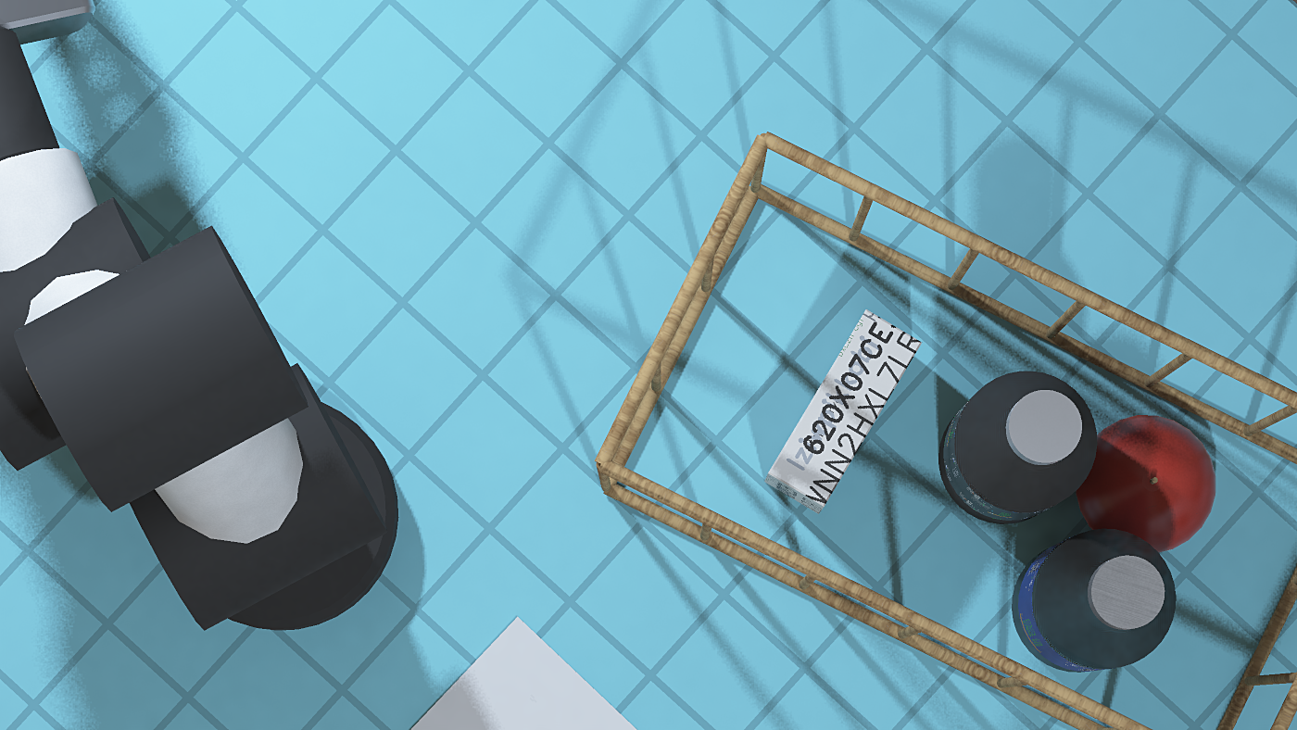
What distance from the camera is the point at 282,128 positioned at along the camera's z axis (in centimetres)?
213.1

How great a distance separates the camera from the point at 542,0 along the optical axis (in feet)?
7.006

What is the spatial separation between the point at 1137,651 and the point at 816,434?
0.183 m

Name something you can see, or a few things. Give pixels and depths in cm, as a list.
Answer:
- box (842, 411): 204.8 cm

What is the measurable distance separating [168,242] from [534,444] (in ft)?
0.633

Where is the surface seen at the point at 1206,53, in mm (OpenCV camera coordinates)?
(258, -144, 2133)

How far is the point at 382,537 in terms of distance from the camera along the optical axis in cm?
208.1

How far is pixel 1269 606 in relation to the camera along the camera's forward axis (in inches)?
83.17

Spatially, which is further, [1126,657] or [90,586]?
[90,586]

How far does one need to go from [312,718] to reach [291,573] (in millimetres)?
188

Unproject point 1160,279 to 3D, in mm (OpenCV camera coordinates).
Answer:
(236, -39, 2125)

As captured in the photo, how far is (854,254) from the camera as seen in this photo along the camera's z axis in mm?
2126

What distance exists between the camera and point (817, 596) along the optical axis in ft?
6.911

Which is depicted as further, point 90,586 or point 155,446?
point 90,586

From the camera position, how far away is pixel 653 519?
2.116 m

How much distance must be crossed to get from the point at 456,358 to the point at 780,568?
178 millimetres

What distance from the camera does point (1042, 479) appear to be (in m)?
1.948

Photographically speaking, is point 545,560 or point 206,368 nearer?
point 206,368
